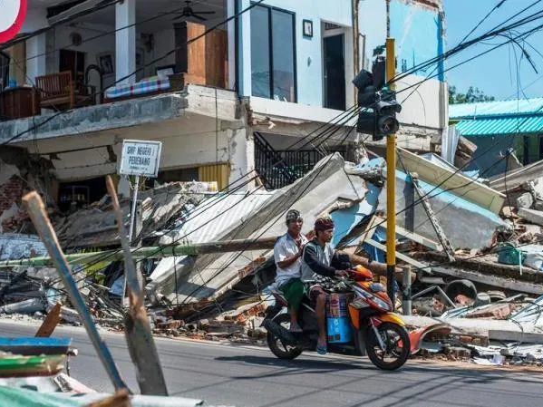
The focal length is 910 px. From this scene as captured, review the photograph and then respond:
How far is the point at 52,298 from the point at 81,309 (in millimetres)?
14002

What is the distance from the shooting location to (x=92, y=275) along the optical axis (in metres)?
18.0

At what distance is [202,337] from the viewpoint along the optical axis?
47.9ft

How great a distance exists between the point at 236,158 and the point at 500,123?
17983 millimetres

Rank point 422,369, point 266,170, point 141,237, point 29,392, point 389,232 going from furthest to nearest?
point 266,170, point 141,237, point 389,232, point 422,369, point 29,392

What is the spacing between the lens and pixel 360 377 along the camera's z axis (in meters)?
9.89

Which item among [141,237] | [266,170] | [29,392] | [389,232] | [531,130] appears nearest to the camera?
[29,392]

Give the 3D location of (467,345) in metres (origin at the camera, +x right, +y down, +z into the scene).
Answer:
(2.68, 1.95, 12.50)

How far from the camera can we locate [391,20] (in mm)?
25438

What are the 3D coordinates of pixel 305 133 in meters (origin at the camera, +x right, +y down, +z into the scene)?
(0.87, -1.81, 23.55)

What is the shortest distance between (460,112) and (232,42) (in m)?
21.1

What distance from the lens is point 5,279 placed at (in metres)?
18.5

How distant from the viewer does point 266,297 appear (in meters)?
16.5

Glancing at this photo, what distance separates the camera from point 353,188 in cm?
1853

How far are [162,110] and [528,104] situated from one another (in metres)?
22.6

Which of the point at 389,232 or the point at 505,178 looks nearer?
the point at 389,232

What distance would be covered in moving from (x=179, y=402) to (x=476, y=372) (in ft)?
24.2

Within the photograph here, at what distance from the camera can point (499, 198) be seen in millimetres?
19543

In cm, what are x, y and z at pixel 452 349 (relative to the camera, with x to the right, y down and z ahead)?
(246, 198, 1237)

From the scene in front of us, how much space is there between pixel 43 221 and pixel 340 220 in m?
14.4

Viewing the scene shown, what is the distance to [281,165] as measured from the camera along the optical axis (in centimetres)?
2288

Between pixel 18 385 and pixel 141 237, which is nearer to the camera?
pixel 18 385

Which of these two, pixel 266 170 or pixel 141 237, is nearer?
pixel 141 237
